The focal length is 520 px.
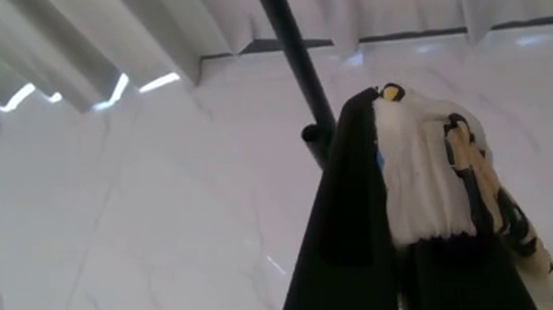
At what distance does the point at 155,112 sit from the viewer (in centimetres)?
172.7

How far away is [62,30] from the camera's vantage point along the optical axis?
1.642m

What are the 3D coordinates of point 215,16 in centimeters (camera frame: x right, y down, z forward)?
(-18.4, -43.2, 159.9)

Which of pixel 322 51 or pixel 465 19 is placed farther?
pixel 322 51

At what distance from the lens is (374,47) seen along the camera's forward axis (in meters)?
1.545

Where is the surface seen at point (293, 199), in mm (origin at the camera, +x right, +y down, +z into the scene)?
(53, 118, 1400)

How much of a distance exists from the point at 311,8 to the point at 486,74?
1.761 feet

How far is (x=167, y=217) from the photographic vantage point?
4.961ft

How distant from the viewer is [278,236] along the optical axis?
1363mm

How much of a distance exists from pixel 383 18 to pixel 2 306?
53.72 inches

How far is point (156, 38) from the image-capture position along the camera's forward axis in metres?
1.572

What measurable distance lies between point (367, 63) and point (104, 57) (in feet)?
2.923

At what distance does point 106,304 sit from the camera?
144.3 centimetres

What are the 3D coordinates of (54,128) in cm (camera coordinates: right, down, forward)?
(-74.8, -9.6, 184.6)

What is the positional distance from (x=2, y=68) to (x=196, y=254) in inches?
41.37

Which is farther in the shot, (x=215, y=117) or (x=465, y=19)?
(x=215, y=117)

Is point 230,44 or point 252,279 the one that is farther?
point 230,44

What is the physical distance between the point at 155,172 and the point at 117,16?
47.2 centimetres

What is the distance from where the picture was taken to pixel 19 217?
1.699m

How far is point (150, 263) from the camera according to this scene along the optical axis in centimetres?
145.8

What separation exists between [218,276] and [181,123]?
52.9 centimetres
